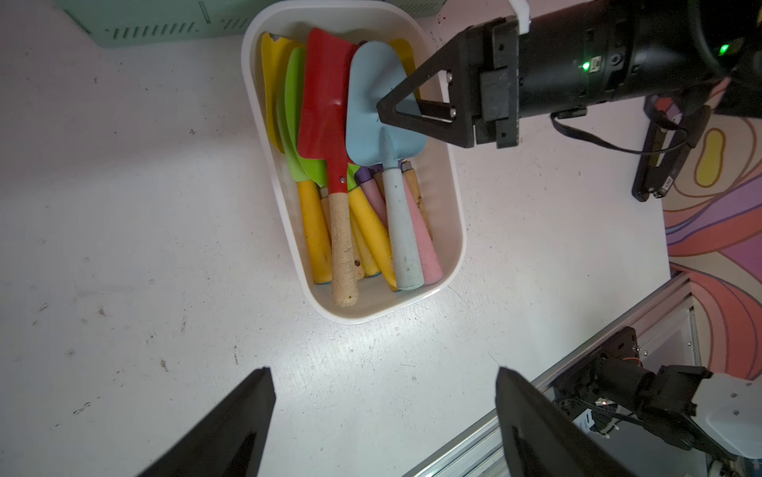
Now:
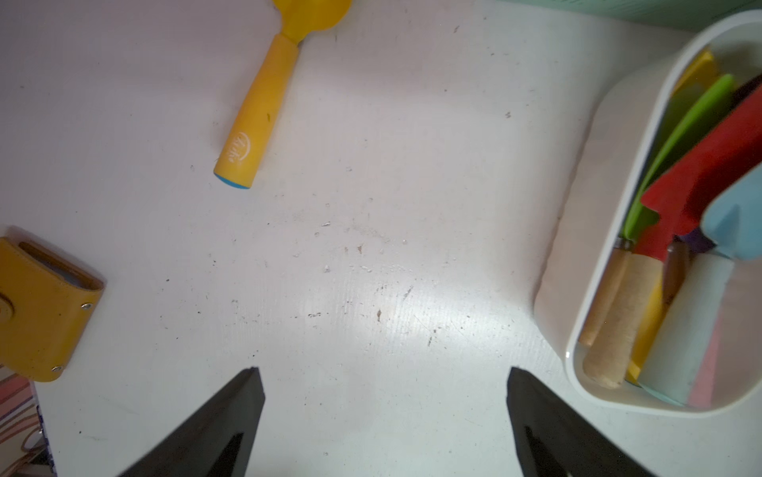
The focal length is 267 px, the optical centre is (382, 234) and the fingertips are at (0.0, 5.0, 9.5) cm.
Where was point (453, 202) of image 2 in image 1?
[182, 223]
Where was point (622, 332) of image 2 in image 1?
[337, 258]
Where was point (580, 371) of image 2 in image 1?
[330, 305]
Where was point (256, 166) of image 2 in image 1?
out of view
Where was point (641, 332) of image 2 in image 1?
[380, 253]
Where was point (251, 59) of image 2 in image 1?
out of view
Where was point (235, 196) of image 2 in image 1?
out of view
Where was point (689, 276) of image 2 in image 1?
[385, 194]
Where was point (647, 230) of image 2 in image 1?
[327, 175]
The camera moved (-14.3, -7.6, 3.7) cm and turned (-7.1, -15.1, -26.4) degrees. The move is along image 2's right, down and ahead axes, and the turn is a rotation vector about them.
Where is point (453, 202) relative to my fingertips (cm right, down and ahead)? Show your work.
In image 1: (182, 223)
Lens distortion: small
Without the rotation = (182, 223) rotated by (7.1, 15.1, 26.4) degrees = (298, 130)
Shift in x = 298 - 453 = -155 px
Pixels from centre = 298 - 382 = -84 px
Depth = (focal length * move right - pixels from centre * move ahead) / shift = (267 * (-14.3) - (-84) * 3.7) / (-155) = (-3818.1 - (-310.8)) / (-155) = -3507.3 / (-155) = 22.6 cm
Right of the camera = (x - centre x) * depth / focal length = (453 - 382) * 22.6 / 267 = 6.0 cm
Down from the camera = (y - centre y) * depth / focal length = (202 - 234) * 22.6 / 267 = -2.7 cm
From the fingertips = (right, down, depth) - fingertips = (6.0, -2.7, 22.6) - (0.0, 5.0, 9.5) = (6.0, -7.7, 13.1) cm
Is that point where the fingertips would close? no
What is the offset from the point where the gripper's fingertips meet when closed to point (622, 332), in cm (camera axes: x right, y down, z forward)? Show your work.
In image 1: (337, 258)
Lens distortion: small
Without the rotation = (337, 258) rotated by (7.1, 15.1, 26.4) degrees = (407, 219)
Shift in x = 407 - 622 = -215 px
Pixels from centre = 407 - 382 = 25 px
Depth = (focal length * move right - pixels from centre * move ahead) / shift = (267 * (-14.3) - 25 * 3.7) / (-215) = (-3818.1 - 92.5) / (-215) = -3910.6 / (-215) = 18.2 cm
Right of the camera ≈ 16.4 cm
Down from the camera ≈ 6.2 cm
From the fingertips = (right, down, depth) - fingertips = (16.4, 6.2, 18.2) - (0.0, 5.0, 9.5) = (16.4, 1.2, 8.7) cm
Is that point where the fingertips would close? no
